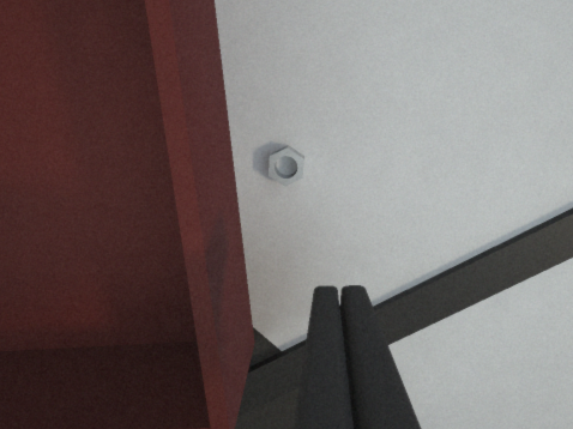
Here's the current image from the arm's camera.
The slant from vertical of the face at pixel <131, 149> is 90 degrees.
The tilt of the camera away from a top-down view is 17 degrees.
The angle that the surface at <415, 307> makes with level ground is 0 degrees.
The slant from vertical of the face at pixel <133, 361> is 0 degrees.
